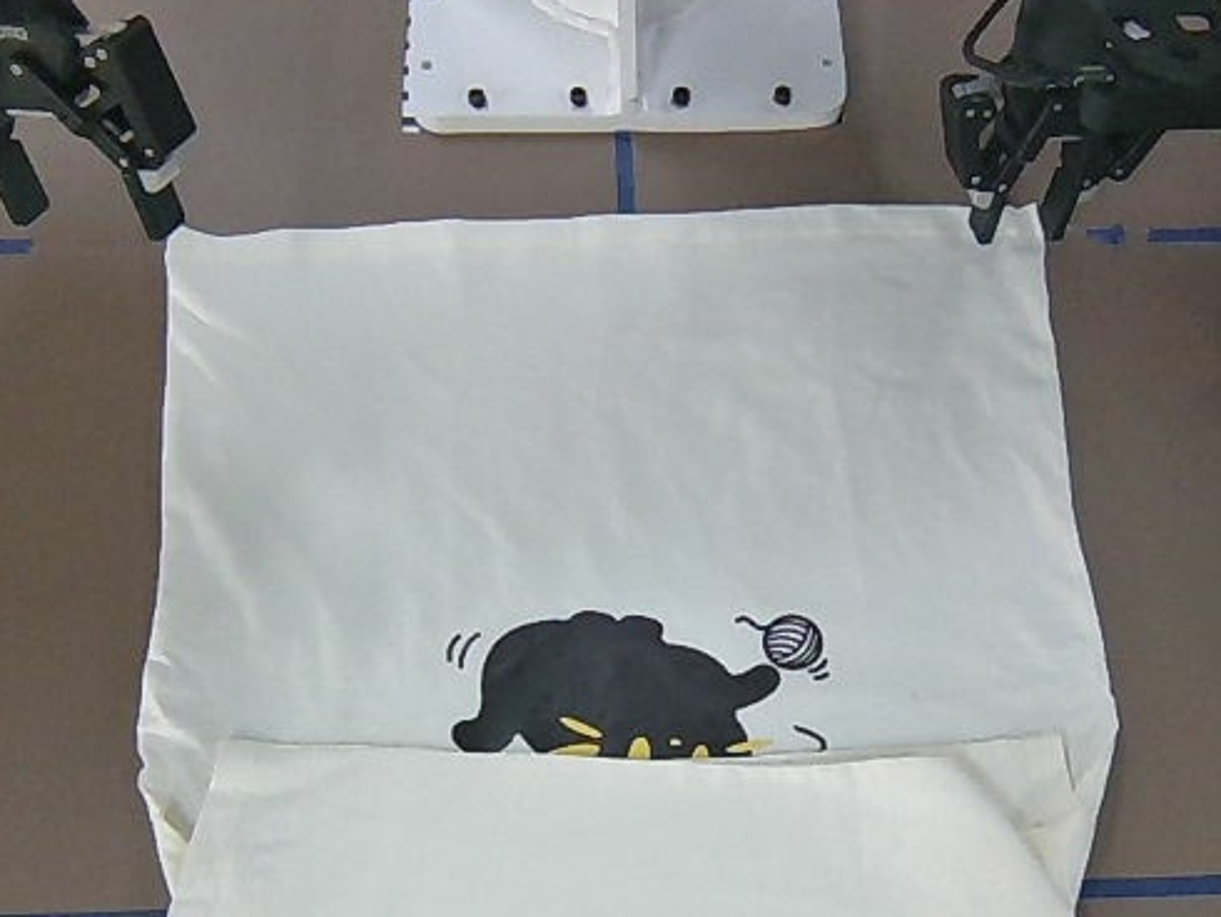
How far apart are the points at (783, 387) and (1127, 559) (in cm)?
21.2
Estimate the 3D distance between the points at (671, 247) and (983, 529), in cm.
24.9
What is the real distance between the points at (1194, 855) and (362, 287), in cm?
54.8
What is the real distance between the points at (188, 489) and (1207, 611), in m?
0.55
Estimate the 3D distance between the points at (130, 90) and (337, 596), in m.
0.26
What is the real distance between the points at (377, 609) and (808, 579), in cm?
22.5
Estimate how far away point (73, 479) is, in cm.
92.0
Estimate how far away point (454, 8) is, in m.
1.05
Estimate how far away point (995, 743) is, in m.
0.87
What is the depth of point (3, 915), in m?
0.82
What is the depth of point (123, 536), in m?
0.91
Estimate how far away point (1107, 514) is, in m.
0.94
